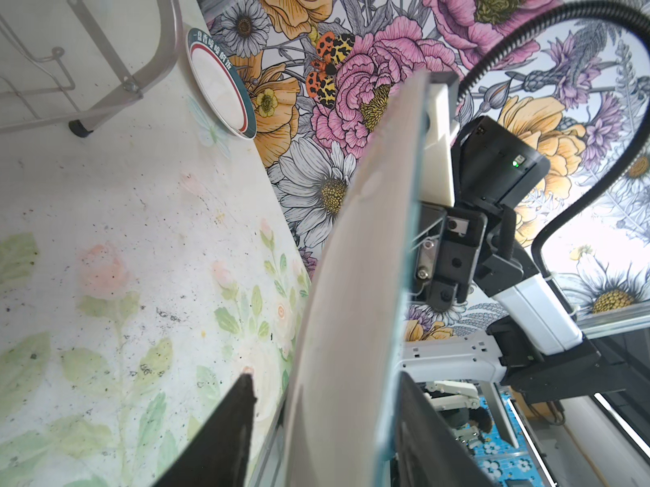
Q1. In the approach direction, what's the distance between the fingertips and the dish rack at 138,82, in millimetres? Roughly is fine. Leave out the unit.
A1. 203

Q2. Before approaching the dish rack at 138,82, how far must I move horizontally and vertically to be lined up, in millimetres? Roughly is fine. Leave out the unit. Count right and up as positive.
A2. (-161, 92)

